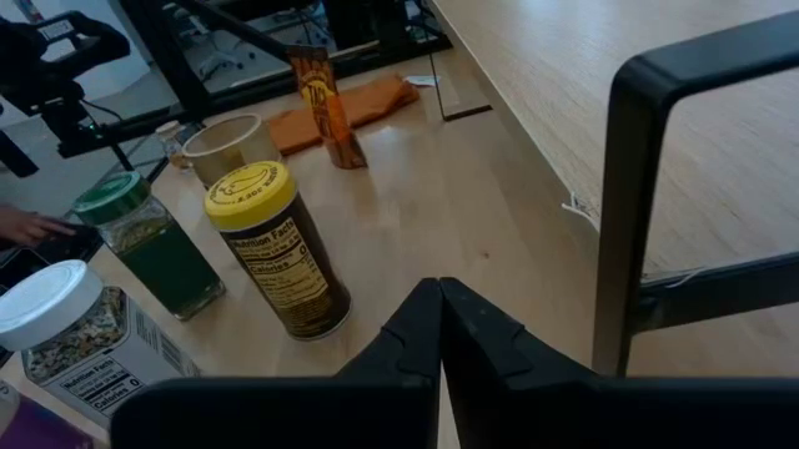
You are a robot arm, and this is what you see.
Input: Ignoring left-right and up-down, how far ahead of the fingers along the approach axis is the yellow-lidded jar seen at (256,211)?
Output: 9.9 cm
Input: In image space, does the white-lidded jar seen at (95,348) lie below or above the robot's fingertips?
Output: below
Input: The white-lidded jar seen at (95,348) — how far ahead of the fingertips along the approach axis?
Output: 6.2 cm
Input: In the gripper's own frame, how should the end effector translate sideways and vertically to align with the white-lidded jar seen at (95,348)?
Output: left 15.7 cm / down 6.6 cm
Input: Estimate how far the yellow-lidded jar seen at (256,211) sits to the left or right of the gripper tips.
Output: left 8.6 cm
